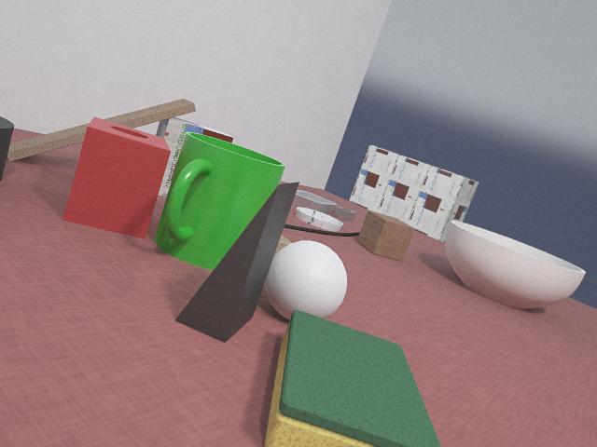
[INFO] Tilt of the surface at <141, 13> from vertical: 0°
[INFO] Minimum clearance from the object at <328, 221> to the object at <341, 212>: 9.0 cm
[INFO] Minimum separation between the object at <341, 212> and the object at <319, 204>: 0.6 cm
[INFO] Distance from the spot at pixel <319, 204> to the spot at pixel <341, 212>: 5.0 cm
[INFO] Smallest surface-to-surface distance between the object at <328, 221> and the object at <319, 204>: 5.6 cm
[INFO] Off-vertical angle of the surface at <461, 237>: 3°
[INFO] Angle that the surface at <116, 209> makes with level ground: 90°
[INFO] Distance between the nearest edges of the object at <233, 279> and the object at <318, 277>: 0.6 cm
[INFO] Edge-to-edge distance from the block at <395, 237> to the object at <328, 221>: 3.9 cm
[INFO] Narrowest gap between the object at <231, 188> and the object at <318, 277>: 4.8 cm
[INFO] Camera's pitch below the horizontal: 10°
